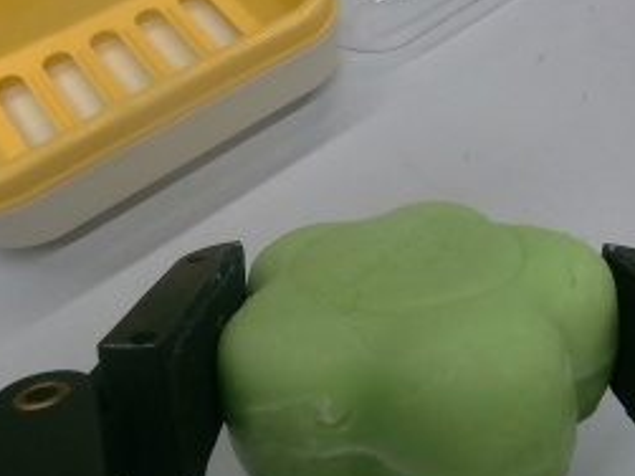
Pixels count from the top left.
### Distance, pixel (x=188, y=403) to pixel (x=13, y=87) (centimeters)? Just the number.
20.6

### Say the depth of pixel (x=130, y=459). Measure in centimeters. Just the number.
7.3

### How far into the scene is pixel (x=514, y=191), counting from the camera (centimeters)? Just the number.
21.4

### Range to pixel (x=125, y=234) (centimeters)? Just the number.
20.5

